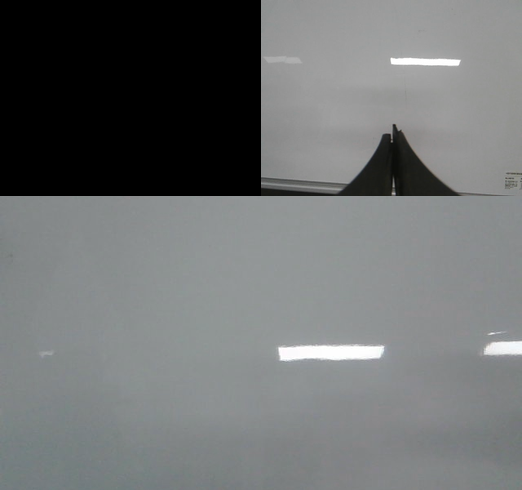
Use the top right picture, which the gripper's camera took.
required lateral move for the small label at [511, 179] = right
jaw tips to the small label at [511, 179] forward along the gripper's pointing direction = 0.145 m
